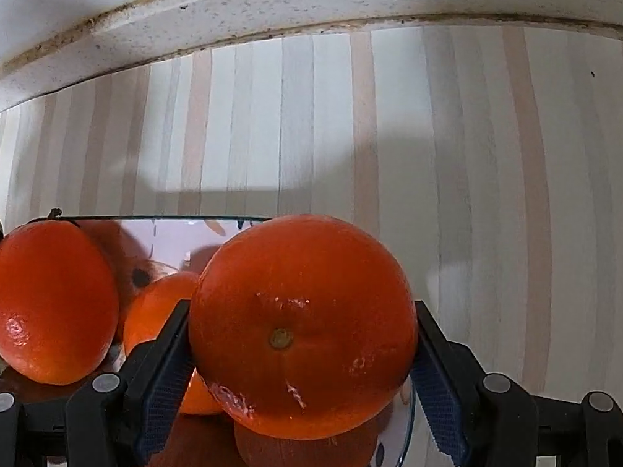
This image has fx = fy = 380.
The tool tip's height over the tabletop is 0.050 m.
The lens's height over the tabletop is 0.180 m.
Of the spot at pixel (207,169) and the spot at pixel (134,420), the spot at pixel (207,169) is lower.
